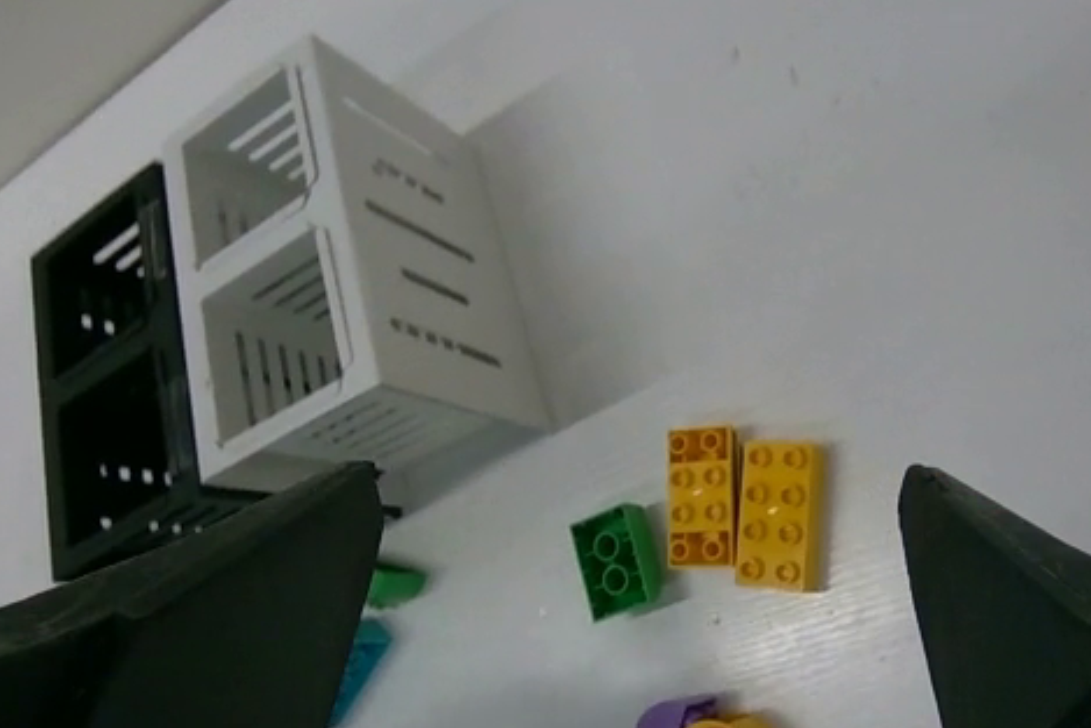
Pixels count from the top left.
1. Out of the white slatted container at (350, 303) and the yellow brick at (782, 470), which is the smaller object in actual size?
the yellow brick
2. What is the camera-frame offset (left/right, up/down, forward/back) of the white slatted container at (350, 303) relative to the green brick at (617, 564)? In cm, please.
10.8cm to the left, 11.7cm up and 4.2cm back
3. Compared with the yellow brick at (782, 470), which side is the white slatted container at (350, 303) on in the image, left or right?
left
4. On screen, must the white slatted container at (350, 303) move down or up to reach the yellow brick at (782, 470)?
down
